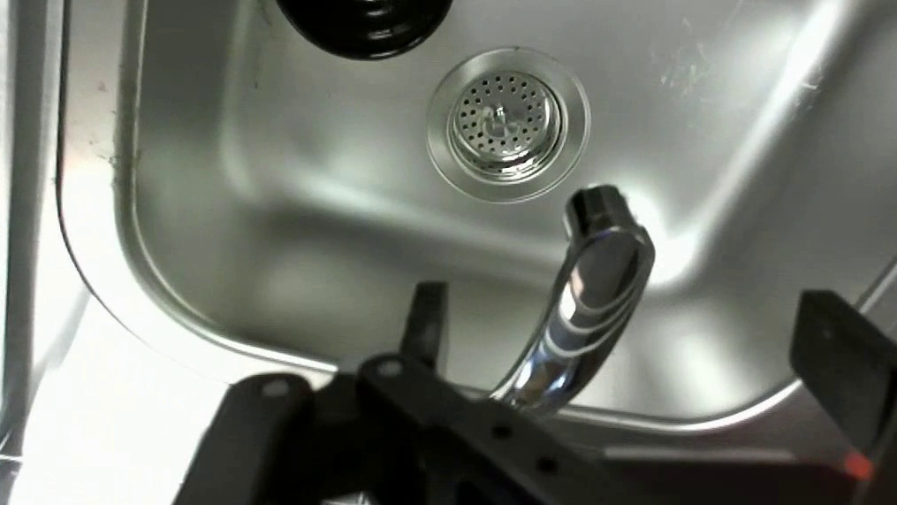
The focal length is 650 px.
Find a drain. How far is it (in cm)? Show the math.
Pixel: (506, 122)
Edges: (429, 125), (587, 125)
Size in pixels = 587 − 429 = 158 px
Physical size ≈ 11.9 cm
Distance = focal length × physical size ÷ size in pixels = 650 × 11.9 ÷ 158 = 49.0 cm
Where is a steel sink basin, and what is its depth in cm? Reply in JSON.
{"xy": [794, 63], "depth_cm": 47.4}
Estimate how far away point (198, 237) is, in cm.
37.1
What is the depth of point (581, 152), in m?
0.504
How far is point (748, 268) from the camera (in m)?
0.517
